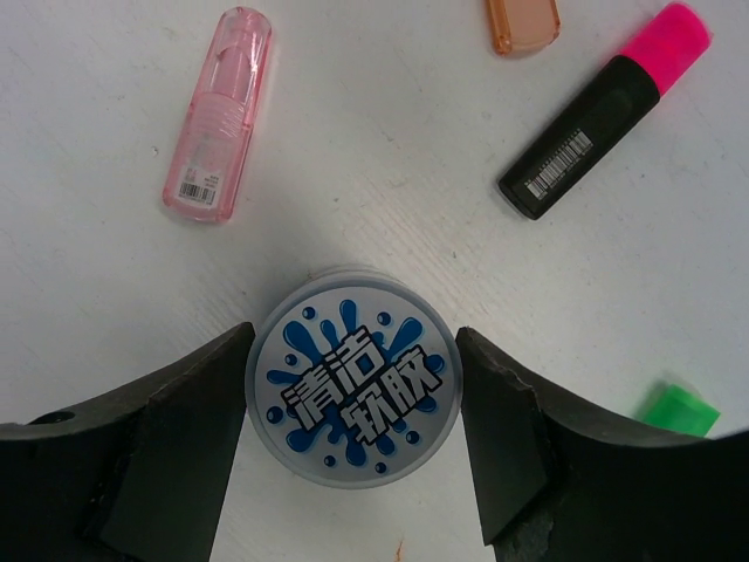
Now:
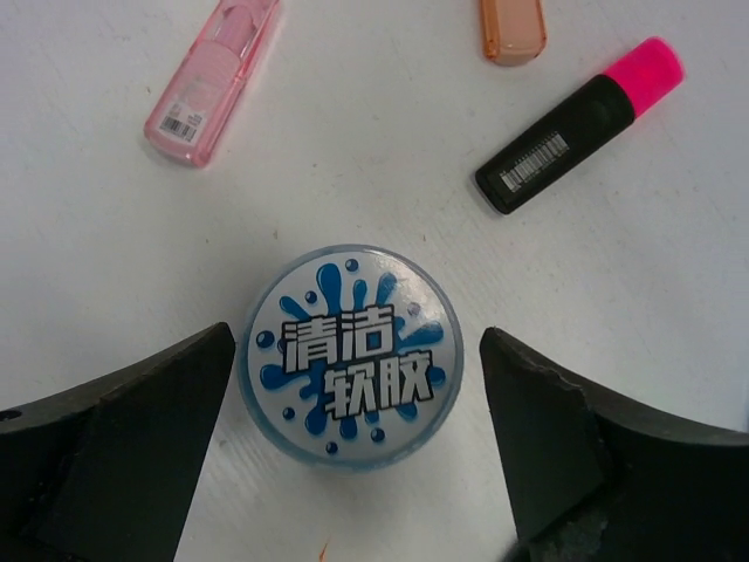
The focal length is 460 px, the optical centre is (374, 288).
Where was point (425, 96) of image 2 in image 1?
[437, 106]
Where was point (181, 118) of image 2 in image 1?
[198, 182]
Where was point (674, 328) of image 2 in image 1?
[706, 302]
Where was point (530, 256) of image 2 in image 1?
[560, 256]
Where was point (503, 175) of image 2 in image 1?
[529, 183]
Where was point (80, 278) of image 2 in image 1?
[133, 348]
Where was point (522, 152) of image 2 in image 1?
[545, 157]
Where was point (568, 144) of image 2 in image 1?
[591, 141]
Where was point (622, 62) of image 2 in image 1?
[641, 38]
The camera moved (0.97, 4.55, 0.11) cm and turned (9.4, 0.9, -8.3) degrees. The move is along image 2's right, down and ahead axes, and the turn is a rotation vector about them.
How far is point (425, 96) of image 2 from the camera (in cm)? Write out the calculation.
Match in image 1: (437, 106)
Lens distortion: small
Corrected for the turn = (437, 106) rotated by (-9.4, -0.9, 8.3) degrees = (446, 198)
Shift in y = 198 - 96 = 102 px
Pixels from centre = 198 - 288 = -90 px
Depth = (focal length · move down - pixels from centre · move ahead) / shift = (460 · 4.55 - (-90) · 0.11) / 102 = (2093 - (-9.9)) / 102 = 2102.9 / 102 = 20.6 cm
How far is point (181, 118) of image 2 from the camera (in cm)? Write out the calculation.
Match in image 1: (198, 182)
Lens distortion: small
Corrected for the turn = (198, 182) rotated by (-9.4, -0.9, 8.3) degrees = (206, 235)
Shift in y = 235 - 118 = 117 px
Pixels from centre = 235 - 288 = -53 px
Depth = (focal length · move down - pixels from centre · move ahead) / shift = (460 · 4.55 - (-53) · 0.11) / 117 = (2093 - (-5.83)) / 117 = 2098.83 / 117 = 17.9 cm
